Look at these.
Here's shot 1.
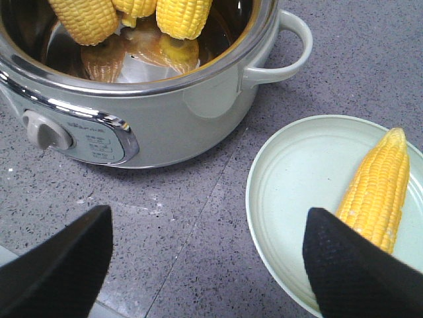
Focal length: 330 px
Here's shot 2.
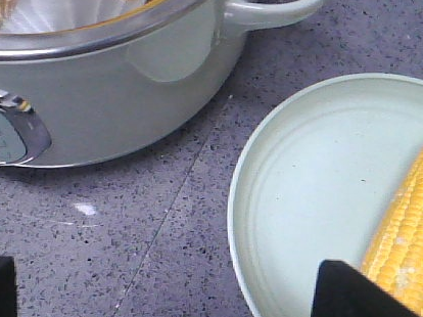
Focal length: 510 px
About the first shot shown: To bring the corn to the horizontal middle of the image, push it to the left.
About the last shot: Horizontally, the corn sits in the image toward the right.
